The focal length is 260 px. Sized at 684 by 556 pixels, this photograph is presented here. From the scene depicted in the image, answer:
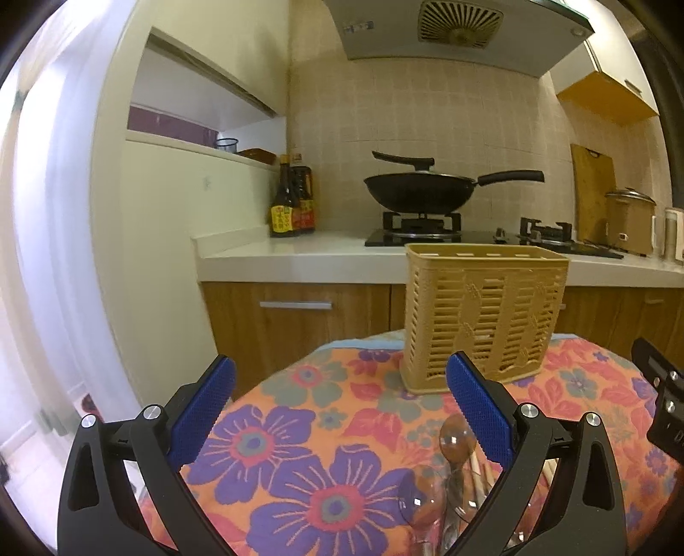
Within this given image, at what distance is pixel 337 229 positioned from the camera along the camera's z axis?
102.7 centimetres

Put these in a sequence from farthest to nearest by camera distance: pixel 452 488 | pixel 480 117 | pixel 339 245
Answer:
pixel 480 117, pixel 339 245, pixel 452 488

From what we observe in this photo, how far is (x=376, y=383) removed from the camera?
27.4 centimetres

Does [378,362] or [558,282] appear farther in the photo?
[378,362]

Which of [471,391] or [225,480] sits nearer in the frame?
[471,391]

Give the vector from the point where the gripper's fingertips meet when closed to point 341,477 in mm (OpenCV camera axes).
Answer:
(0, 113, 31)

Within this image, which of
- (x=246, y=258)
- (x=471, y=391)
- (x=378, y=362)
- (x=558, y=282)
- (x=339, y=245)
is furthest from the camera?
(x=339, y=245)

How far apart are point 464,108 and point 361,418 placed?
3.652ft

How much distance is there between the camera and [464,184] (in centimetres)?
55.6

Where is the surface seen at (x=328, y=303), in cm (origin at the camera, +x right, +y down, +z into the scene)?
(-2.4, 3.6, 47.6)

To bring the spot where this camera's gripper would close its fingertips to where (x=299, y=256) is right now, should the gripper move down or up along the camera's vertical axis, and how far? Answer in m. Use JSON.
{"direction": "up", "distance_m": 0.083}

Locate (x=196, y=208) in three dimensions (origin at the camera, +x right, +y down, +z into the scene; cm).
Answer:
(-31.4, -16.2, 49.1)

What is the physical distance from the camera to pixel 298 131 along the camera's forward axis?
3.098 ft

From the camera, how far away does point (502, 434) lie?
5.9cm

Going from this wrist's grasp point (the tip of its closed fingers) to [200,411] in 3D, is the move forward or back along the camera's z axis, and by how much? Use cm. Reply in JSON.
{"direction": "back", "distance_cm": 5.8}

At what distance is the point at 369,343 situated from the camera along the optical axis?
35.8cm

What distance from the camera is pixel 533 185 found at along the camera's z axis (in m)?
0.82

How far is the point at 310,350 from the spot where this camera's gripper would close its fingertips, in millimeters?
409

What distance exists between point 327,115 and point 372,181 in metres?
0.51

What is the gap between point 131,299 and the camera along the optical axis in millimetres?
328

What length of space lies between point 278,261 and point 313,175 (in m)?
0.65

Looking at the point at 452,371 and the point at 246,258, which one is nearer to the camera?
the point at 452,371

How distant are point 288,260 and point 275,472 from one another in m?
0.35

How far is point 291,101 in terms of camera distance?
909 millimetres

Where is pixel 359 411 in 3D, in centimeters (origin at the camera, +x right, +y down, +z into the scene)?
(1.8, 12.4, 23.4)

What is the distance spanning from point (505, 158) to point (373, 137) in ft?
1.80

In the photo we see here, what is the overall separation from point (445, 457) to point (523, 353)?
153 millimetres
